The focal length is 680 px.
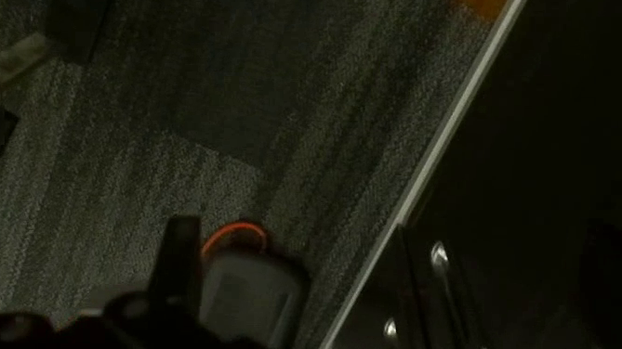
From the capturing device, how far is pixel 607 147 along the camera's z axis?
49.7 cm

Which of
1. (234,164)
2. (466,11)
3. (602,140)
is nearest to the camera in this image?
(602,140)

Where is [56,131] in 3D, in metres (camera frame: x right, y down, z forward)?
(-0.366, -0.062, 0.952)

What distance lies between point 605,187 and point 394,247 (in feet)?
1.175

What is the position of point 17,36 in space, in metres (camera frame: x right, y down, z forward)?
(-0.398, -0.187, 0.890)

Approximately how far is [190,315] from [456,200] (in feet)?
2.021

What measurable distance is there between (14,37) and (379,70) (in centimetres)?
49.5

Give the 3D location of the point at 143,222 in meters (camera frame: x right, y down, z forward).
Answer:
(-0.256, 0.073, 1.027)

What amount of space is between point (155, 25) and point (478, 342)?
1.886 feet

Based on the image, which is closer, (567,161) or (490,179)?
(567,161)

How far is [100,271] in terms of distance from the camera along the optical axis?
42.07 inches

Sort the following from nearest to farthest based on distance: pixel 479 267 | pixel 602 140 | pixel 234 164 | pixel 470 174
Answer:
pixel 602 140 → pixel 479 267 → pixel 470 174 → pixel 234 164

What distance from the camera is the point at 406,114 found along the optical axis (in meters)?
0.940

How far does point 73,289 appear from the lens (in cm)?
108.4

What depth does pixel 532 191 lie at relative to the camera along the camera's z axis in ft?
1.877

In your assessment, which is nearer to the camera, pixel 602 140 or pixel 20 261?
pixel 602 140

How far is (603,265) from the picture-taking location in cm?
15.0

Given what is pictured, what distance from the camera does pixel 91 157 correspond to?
97.3cm

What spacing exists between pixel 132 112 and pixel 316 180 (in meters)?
0.280

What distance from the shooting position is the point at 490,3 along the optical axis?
0.869m

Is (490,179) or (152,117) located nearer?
(490,179)

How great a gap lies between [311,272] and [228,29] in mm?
401

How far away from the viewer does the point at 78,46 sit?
0.875 metres
